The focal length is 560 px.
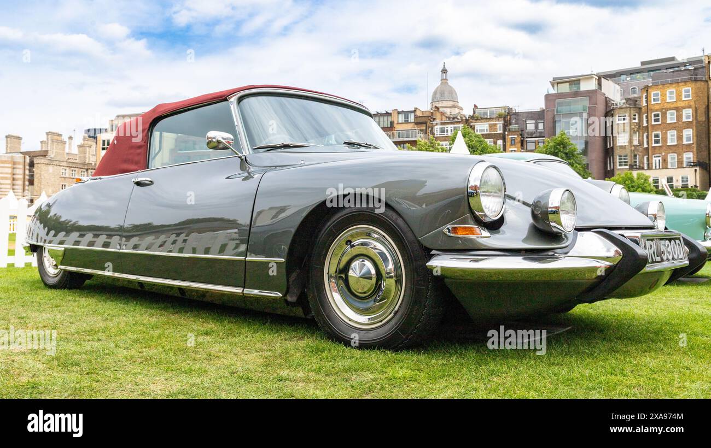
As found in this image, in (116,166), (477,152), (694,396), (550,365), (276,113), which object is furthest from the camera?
(477,152)

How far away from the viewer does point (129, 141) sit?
14.7 feet

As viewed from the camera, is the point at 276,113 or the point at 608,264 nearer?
the point at 608,264

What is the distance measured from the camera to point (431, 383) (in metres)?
2.22

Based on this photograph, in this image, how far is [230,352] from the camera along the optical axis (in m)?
2.77

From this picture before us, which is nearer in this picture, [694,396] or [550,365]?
[694,396]

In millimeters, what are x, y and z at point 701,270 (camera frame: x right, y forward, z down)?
(4242, 6820, 573)

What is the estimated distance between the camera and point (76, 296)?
4.63 metres

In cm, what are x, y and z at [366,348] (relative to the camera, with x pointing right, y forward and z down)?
(5, 272, 61)

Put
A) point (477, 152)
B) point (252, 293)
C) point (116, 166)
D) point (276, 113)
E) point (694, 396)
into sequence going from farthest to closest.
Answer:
point (477, 152)
point (116, 166)
point (276, 113)
point (252, 293)
point (694, 396)

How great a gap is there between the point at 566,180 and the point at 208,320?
92.2 inches

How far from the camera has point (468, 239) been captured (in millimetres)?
2438

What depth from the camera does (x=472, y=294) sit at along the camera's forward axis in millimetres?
2463

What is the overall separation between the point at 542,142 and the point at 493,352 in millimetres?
63676

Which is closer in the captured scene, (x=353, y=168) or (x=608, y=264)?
(x=608, y=264)

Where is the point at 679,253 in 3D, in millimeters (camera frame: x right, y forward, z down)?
(1704, 2930, 154)

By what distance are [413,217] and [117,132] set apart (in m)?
3.26

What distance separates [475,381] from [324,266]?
39.1 inches

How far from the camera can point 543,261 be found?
7.71ft

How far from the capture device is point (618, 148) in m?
54.7

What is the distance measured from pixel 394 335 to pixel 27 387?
1543mm

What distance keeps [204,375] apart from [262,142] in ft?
5.40

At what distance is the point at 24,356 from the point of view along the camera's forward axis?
2652 mm
